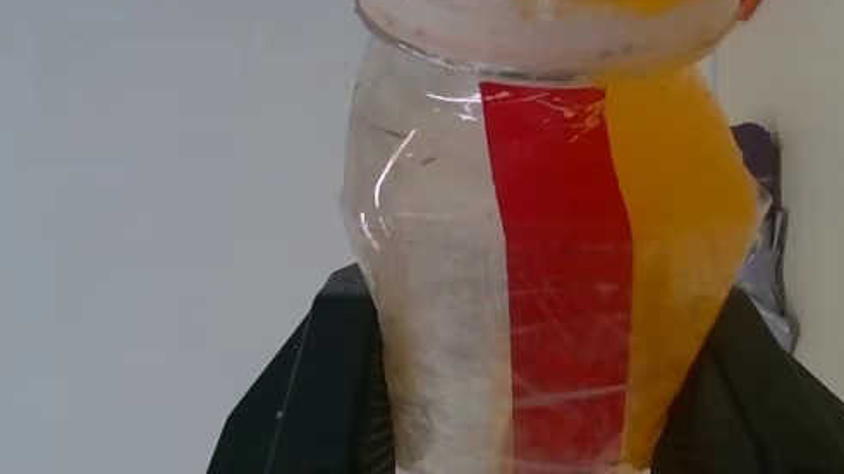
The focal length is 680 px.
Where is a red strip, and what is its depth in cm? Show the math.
Position in the image: (562, 208)
Edge pixels: (512, 354), (629, 351)
Size in pixels = sqrt((629 - 512)**2 + (354 - 351)**2) = 117 px
True size ~ 1.1 cm
Distance = focal length * true size / size in pixels = 680 * 1.1 / 117 = 6.4 cm
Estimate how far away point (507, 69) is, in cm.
6.4
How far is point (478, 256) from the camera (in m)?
0.062
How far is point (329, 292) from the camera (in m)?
0.078
